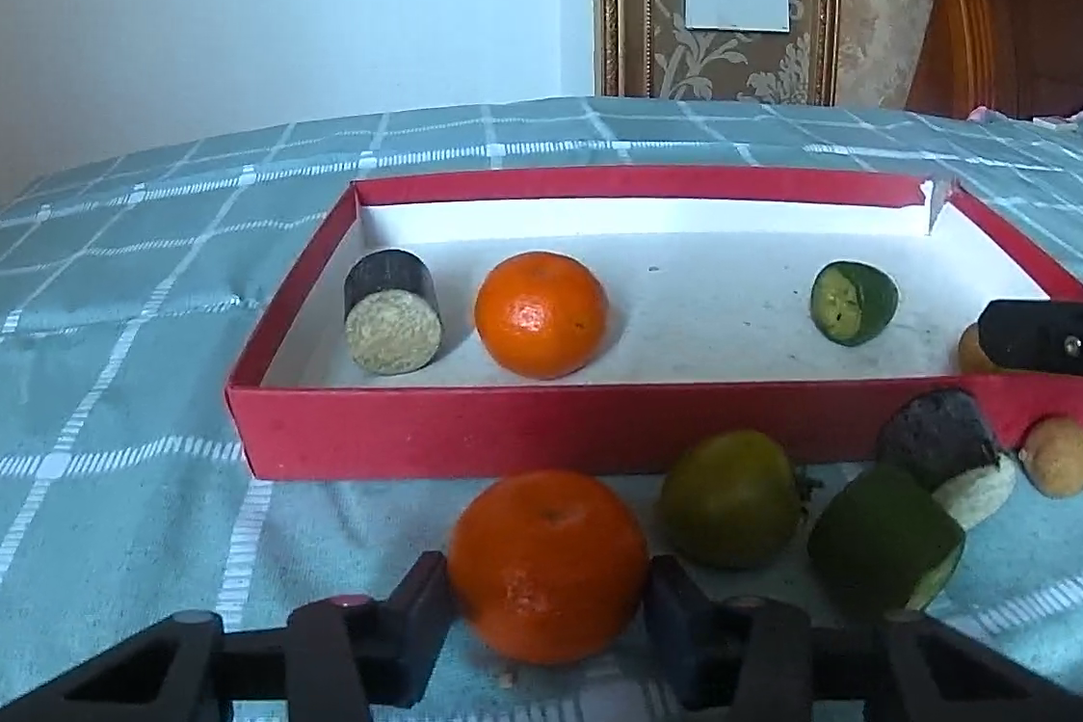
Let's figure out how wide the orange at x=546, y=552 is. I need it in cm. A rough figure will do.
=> Around 4 cm across.
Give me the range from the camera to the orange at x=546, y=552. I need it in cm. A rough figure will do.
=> Approximately 14 cm.
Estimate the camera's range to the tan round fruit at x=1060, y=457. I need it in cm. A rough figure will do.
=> Somewhere near 18 cm.
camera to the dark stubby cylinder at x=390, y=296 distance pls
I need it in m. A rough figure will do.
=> It's roughly 0.23 m from the lens.
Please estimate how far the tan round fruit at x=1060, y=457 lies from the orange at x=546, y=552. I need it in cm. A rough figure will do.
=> Close to 16 cm.
